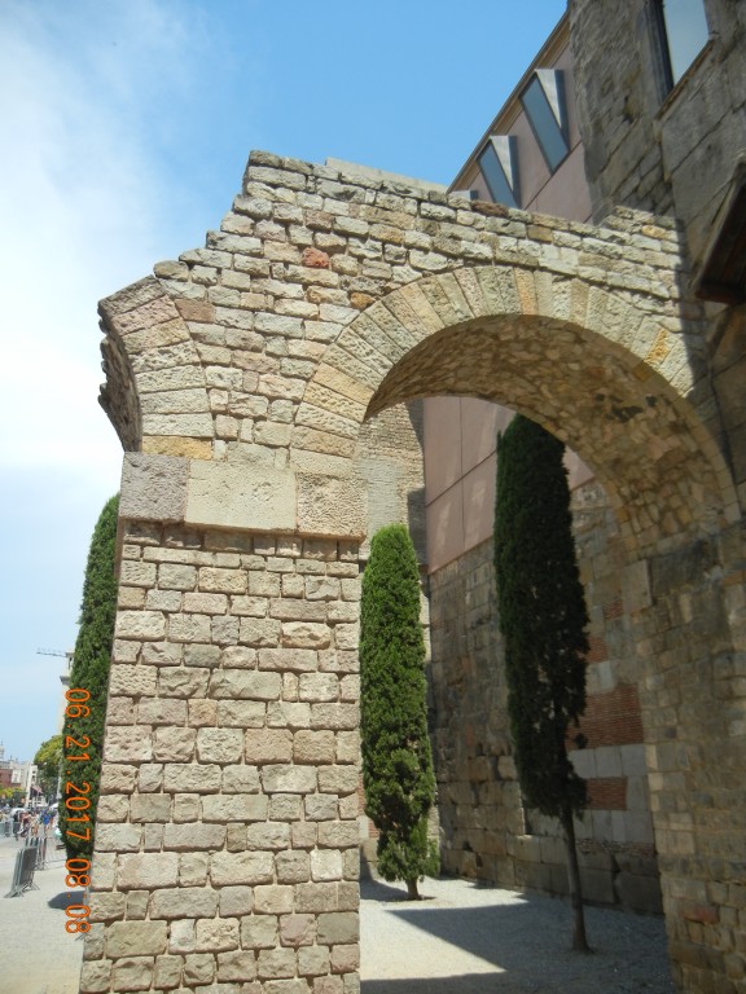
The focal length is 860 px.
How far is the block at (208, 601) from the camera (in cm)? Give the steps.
Opposite edges: (184, 601), (227, 605)
Real span ~ 28.9 cm
Span in the image = sqrt((227 - 184)**2 + (605 - 601)**2) = 43 px
Depth = focal length * real span / span in the image = 860 * 28.9 / 43 = 578.0 cm
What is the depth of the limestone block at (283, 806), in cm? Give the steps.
Opposite edges: (268, 805), (302, 805)
Real span ~ 21.0 cm
Span in the image = 302 - 268 = 34 px
Depth = focal length * real span / span in the image = 860 * 21.0 / 34 = 531.2 cm
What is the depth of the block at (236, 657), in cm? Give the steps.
Opposite edges: (221, 657), (255, 658)
Real span ~ 22.2 cm
Span in the image = sqrt((255 - 221)**2 + (658 - 657)**2) = 34 px
Depth = focal length * real span / span in the image = 860 * 22.2 / 34 = 561.5 cm
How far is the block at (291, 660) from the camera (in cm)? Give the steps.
Opposite edges: (258, 659), (316, 661)
Real span ~ 38.4 cm
Span in the image = sqrt((316 - 258)**2 + (661 - 659)**2) = 58 px
Depth = focal length * real span / span in the image = 860 * 38.4 / 58 = 569.4 cm
